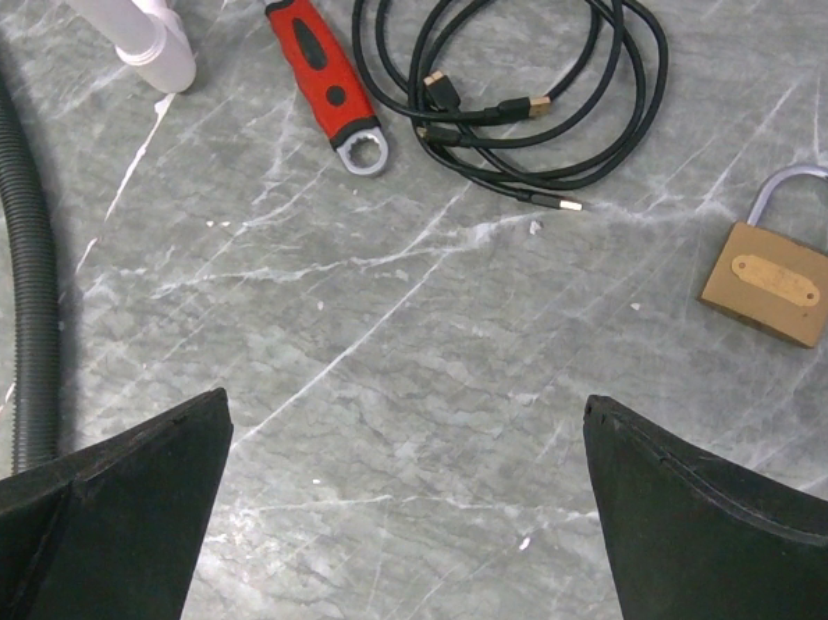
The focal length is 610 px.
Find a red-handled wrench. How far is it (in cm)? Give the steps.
Location: (327, 79)
Endpoints: (305, 97), (354, 72)
Size in pixels = √((354 - 305)² + (97 - 72)²) = 55 px
True size ≈ 3.5 cm
Depth = focal length · true size / size in pixels = 610 · 3.5 / 55 = 38.8 cm
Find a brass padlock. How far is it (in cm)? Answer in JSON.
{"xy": [774, 284], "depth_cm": 33.5}
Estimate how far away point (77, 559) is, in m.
0.086
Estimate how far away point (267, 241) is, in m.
0.388
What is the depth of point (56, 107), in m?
0.416
